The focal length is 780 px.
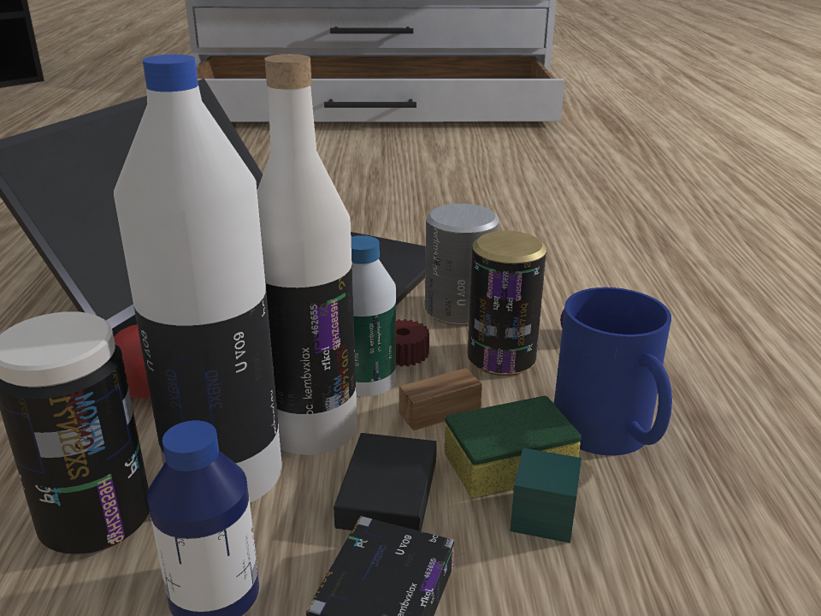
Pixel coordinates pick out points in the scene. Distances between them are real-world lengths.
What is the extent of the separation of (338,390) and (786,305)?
53.4 centimetres

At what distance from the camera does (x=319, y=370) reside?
0.592 meters

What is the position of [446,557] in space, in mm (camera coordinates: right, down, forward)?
(23, 159, 497)

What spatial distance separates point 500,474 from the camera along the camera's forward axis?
579 mm

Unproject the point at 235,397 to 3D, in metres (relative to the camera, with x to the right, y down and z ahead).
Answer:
(-0.119, 0.061, 0.532)

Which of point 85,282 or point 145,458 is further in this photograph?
point 85,282

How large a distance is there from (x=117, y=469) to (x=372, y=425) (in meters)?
0.218

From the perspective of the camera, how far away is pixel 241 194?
48.2 centimetres

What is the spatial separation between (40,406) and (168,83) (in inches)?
8.13

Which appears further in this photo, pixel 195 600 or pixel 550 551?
pixel 550 551

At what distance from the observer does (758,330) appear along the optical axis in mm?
809

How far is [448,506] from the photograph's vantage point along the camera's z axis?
576 mm

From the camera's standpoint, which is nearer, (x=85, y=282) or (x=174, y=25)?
(x=85, y=282)

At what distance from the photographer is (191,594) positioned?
0.465 meters

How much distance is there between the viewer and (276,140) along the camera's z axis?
1.745ft

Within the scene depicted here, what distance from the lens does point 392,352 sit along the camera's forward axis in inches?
27.40

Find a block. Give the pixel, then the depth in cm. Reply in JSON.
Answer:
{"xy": [439, 398], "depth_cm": 65.2}

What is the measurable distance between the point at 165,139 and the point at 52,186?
1.268 ft
